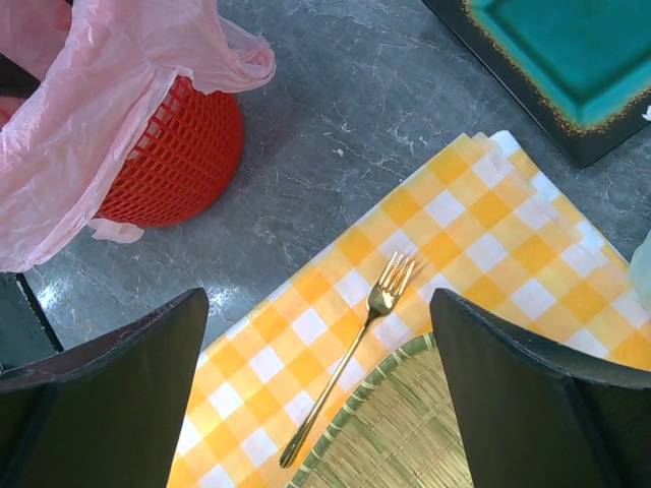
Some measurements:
Which way should the end effector shift to line up with the fork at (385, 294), left or right?
Answer:
right
Must the end effector translate rightward to align with the pink bag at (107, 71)? Reply YES or NO.
Answer:
NO
